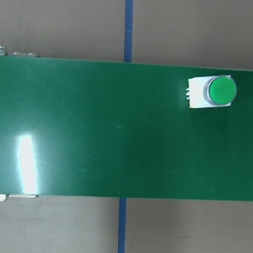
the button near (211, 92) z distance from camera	322 mm
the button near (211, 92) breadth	29 mm
